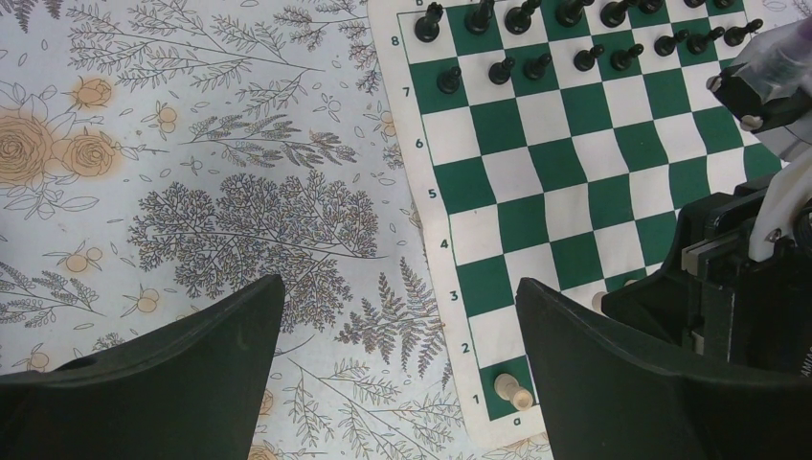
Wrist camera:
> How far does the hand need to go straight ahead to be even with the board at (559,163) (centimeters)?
I'd say 15.6cm.
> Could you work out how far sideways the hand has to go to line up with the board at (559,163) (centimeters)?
Close to 11.5cm to the right.
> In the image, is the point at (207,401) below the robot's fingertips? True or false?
True.
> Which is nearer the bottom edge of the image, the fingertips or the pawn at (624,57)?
The fingertips are closer to the bottom edge than the pawn at (624,57).
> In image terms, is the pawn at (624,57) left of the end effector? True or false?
false
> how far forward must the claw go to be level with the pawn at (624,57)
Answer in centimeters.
About 22.3cm.
